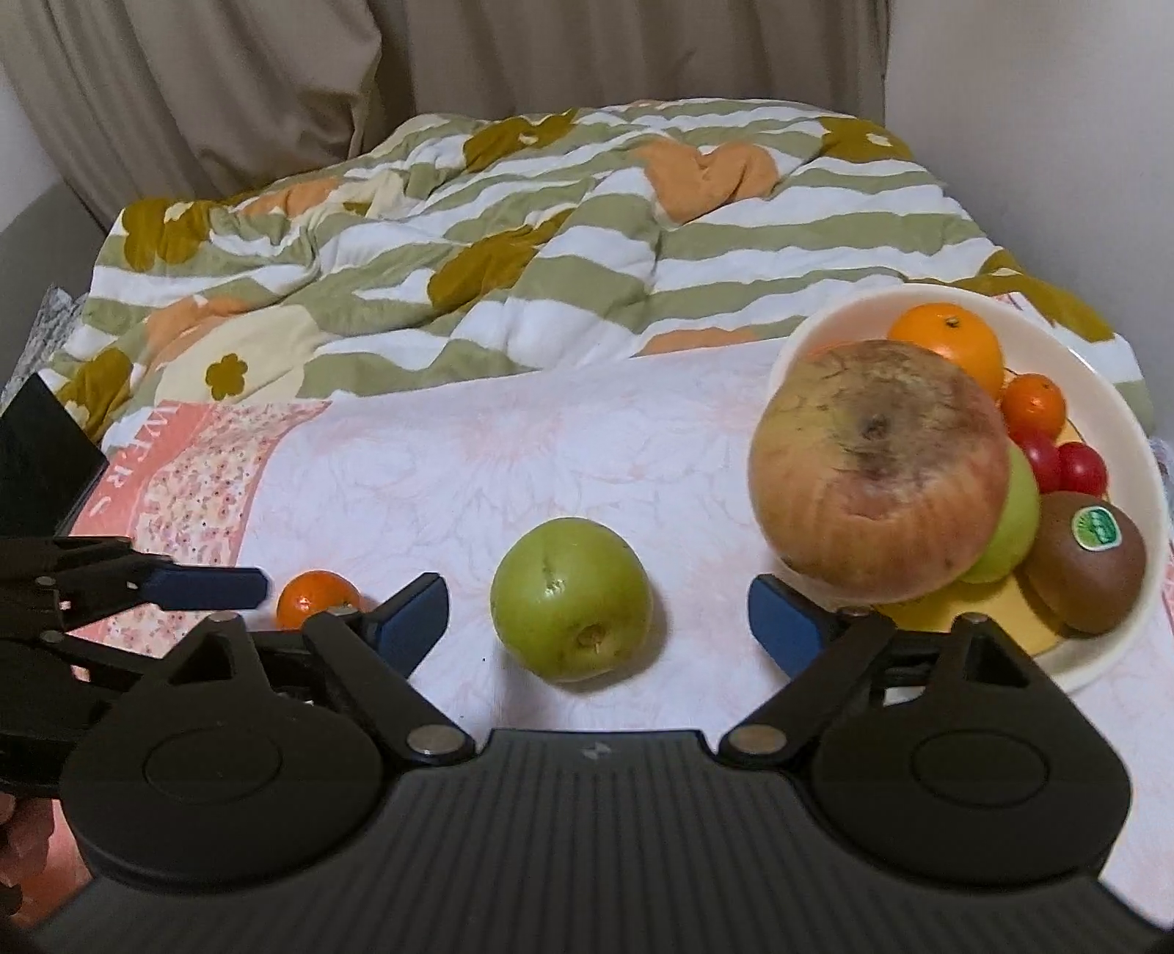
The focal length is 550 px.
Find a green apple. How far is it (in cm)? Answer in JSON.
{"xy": [569, 594], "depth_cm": 15.7}
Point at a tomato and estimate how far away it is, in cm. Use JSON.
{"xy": [315, 591], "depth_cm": 18.2}
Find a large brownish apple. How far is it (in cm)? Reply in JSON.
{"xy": [878, 448], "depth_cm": 11.2}
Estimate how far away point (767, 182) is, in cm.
70.2
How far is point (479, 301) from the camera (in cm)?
57.2
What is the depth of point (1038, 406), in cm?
18.3
